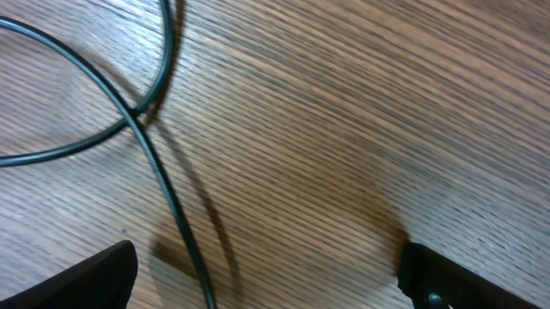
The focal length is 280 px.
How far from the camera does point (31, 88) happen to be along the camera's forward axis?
0.099 metres

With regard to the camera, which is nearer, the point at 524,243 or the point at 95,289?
the point at 95,289

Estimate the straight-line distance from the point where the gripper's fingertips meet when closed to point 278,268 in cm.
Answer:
1.1

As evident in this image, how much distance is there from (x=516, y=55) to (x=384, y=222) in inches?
2.66

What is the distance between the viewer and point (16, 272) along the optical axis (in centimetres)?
11.0

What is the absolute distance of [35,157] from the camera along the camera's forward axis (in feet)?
0.325

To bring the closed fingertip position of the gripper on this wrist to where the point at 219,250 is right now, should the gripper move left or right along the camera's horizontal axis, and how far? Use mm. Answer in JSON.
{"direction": "left", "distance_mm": 19}

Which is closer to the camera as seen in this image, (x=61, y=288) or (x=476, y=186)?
(x=61, y=288)

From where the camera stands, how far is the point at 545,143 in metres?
0.090

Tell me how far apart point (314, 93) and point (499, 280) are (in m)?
0.093

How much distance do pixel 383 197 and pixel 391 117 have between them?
0.028 meters

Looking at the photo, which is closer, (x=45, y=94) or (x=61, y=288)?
(x=61, y=288)

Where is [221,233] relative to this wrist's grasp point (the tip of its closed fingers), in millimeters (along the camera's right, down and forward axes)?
(-18, -6, 7)

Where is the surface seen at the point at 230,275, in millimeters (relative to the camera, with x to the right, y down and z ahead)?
(-15, 46, 104)

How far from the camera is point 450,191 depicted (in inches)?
3.70

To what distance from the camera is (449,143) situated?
0.092 metres

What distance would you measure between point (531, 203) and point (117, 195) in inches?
5.70

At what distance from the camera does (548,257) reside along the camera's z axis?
0.311ft

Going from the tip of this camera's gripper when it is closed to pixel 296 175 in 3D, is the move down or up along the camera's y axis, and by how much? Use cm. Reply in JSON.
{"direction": "up", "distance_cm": 2.7}

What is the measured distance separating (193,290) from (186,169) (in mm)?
47

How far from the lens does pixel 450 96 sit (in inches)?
3.53

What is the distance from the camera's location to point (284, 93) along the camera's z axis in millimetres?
93

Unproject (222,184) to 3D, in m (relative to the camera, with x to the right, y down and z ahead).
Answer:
(-0.018, 0.011, 0.099)

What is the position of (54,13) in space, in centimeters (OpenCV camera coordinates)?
(-7.5, -4.8, 9.5)

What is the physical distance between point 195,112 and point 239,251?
53mm
